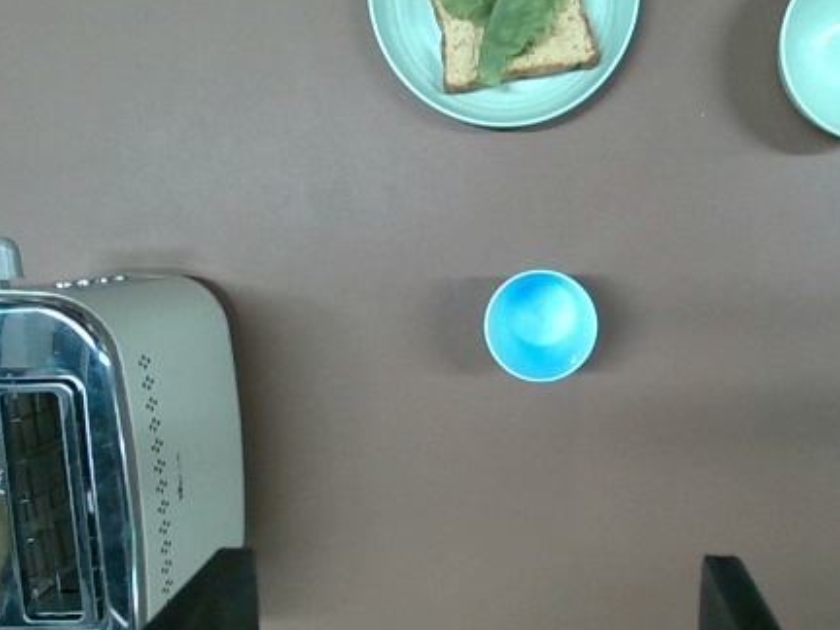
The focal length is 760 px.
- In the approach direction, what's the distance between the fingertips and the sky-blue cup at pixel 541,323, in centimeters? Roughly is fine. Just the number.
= 43
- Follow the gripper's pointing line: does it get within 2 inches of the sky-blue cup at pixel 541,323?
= yes
